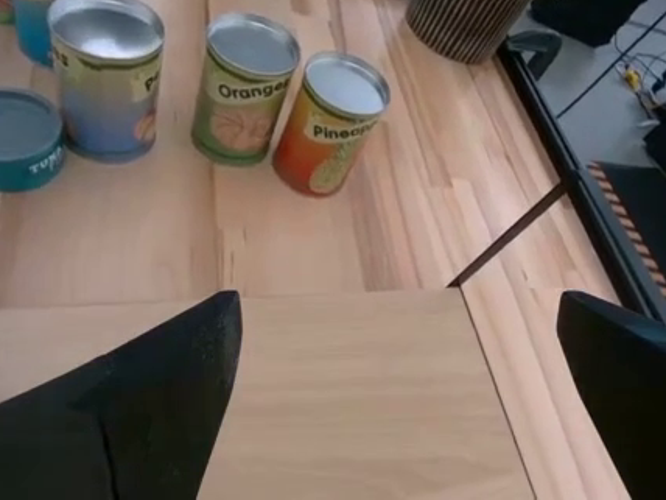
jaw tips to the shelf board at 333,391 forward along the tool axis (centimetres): 15
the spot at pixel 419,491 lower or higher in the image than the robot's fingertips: lower
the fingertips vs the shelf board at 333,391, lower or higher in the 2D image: higher
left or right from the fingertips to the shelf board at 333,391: left
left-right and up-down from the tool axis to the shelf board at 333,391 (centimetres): left by 3, down by 14
